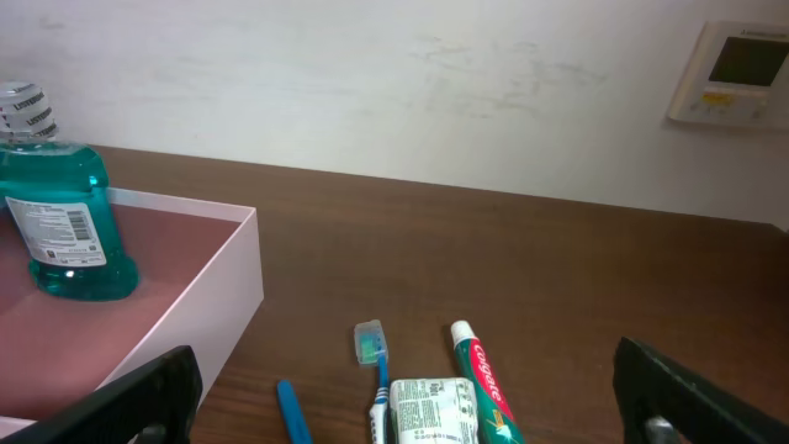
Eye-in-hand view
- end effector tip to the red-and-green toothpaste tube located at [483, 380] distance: 211 mm.
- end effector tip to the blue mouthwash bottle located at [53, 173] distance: 304 mm.
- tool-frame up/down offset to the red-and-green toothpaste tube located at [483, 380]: Down: 147 mm.
